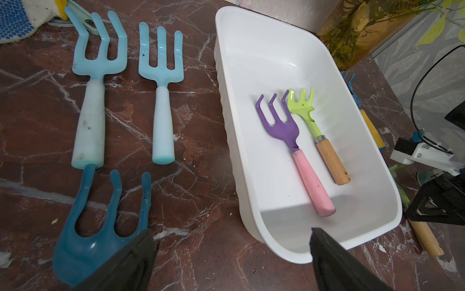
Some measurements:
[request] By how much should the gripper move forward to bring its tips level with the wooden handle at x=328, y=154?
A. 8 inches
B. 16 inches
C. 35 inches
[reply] A
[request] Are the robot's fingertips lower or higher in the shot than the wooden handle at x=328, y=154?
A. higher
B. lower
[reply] B
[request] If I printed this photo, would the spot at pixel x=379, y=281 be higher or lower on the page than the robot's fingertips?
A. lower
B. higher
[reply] A
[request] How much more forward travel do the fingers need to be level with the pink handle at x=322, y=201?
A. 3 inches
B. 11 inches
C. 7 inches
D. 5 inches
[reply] D
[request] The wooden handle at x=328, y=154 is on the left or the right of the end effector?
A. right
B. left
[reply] A
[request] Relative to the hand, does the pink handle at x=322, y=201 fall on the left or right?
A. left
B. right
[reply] B
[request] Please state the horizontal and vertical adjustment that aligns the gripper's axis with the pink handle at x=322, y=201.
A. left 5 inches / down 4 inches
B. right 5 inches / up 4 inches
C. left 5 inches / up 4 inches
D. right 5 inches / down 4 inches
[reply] D
